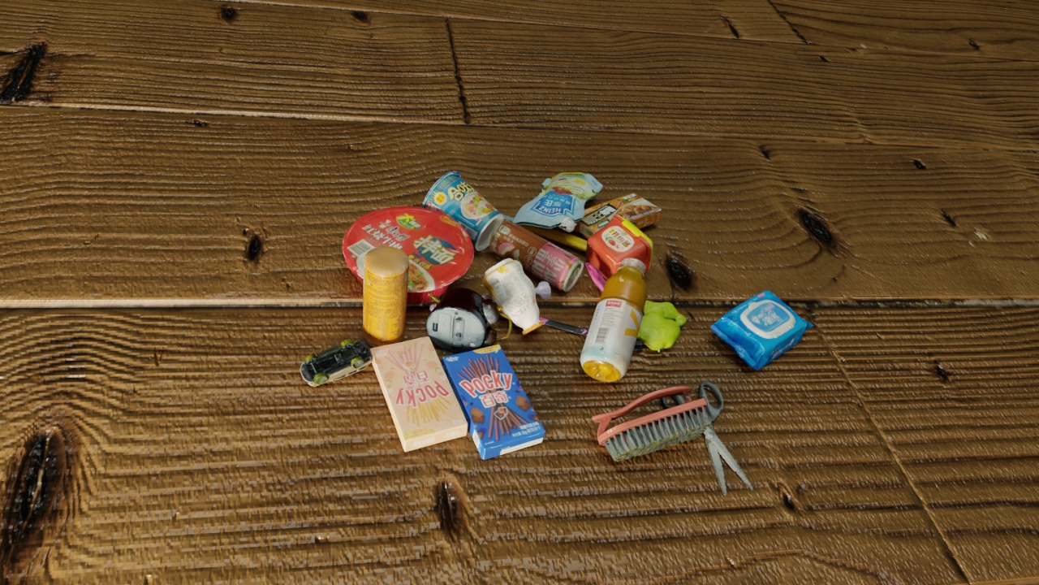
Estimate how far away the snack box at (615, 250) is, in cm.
119.7
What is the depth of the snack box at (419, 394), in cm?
97.0
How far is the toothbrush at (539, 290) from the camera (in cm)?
111.8
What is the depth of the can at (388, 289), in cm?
99.6
